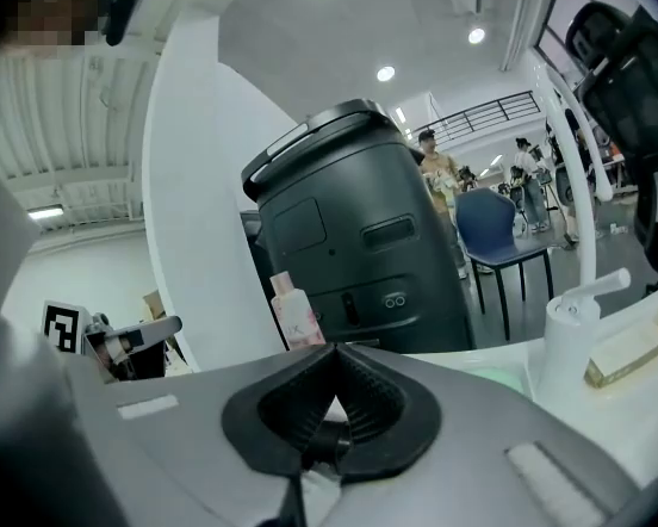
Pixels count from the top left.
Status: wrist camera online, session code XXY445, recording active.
Query: How far from the spot at pixel [258, 349] is the point at pixel [361, 243]?
Result: Around 39.6 cm.
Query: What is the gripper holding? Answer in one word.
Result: Nothing
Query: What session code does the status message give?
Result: The session code is XXY445.
Query: From where this photo was taken, how far away is the spot at pixel [258, 349]?
Result: Somewhere near 45.9 cm.
Query: Depth reading at the point at pixel [361, 243]?
Result: The depth is 41.3 cm.
Query: What's the distance from my viewpoint to the spot at pixel [242, 268]?
Result: Estimated at 47.3 cm.
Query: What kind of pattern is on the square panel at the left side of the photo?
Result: Black and white blocky marker pattern
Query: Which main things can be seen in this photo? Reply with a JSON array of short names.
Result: ["gripper", "bottle", "large dark casing", "chair", "people", "white faucet", "railing", "ceiling lights", "black and white marker"]
